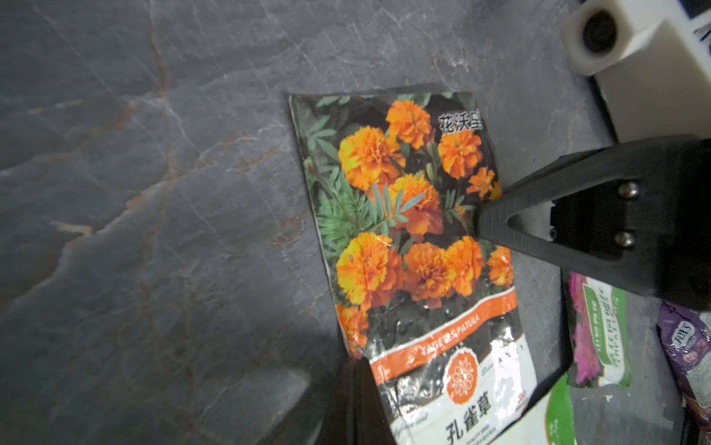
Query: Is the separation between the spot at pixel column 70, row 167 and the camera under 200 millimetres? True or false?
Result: True
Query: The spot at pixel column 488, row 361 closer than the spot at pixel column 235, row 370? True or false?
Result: False
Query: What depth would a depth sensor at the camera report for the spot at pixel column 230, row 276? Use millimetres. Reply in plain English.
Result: Around 81 millimetres.
